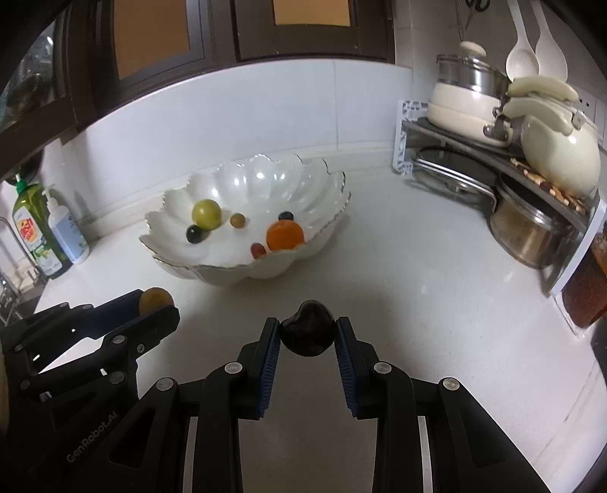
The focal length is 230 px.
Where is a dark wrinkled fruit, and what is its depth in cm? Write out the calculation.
Position in the image: (306, 332)
Edges: (294, 314), (326, 349)
Apparent size = √((326 - 294)² + (349 - 314)²) = 47 px
True size ≈ 2.4 cm
Depth = focal length · true size / apparent size = 230 · 2.4 / 47 = 11.7 cm
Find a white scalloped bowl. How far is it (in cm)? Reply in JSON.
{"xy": [260, 187], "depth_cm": 38.7}
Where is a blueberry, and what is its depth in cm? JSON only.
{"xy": [194, 233], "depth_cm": 30.1}
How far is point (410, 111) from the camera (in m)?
0.352
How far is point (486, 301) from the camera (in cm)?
21.6
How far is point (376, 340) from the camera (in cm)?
20.3
